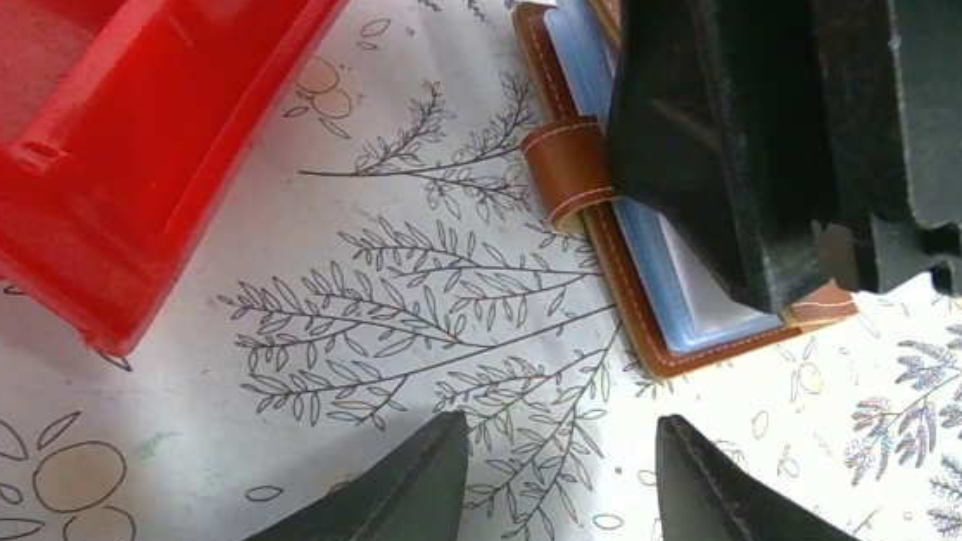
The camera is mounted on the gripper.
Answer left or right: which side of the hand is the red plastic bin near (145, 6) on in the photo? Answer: Left
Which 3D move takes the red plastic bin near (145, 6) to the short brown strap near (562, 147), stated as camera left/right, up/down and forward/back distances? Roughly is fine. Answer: 58 millimeters to the right, 3 millimeters down, 67 millimeters forward
